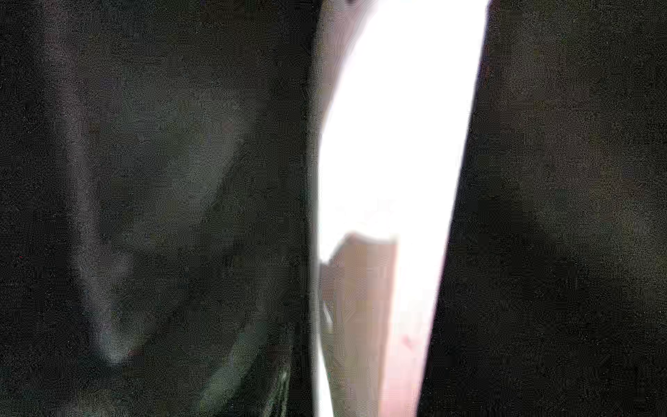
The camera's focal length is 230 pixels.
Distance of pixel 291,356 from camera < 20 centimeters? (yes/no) yes
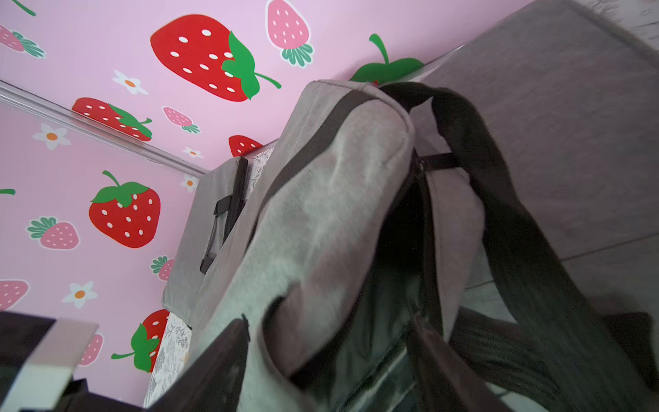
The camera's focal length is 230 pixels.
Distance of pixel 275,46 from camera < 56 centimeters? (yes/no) yes
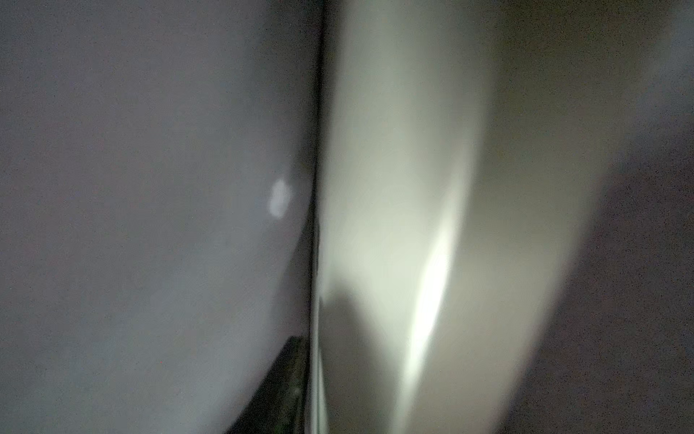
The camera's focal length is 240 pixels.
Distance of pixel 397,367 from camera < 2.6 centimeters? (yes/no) no
